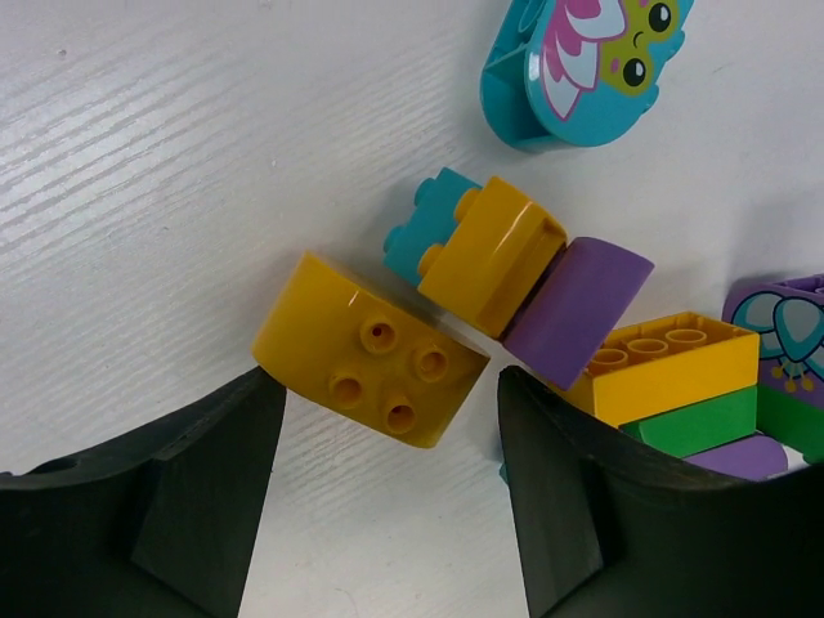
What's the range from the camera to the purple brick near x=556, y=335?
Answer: 10.9 centimeters
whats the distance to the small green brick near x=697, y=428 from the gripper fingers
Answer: 10.9 centimeters
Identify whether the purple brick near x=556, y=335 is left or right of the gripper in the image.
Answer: Right
